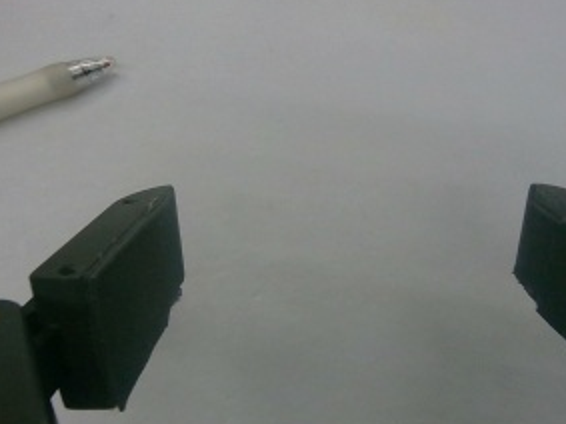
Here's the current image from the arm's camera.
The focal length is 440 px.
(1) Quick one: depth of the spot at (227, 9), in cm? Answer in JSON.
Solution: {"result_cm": 18.8}
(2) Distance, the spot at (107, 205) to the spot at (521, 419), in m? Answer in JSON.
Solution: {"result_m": 0.135}
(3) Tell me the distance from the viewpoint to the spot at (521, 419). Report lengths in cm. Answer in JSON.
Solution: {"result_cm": 10.6}
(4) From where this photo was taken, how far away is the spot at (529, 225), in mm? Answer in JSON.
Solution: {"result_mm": 87}
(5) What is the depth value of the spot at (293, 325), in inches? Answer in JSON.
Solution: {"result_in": 4.8}
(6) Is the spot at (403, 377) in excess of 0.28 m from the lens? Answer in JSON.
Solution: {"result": false}
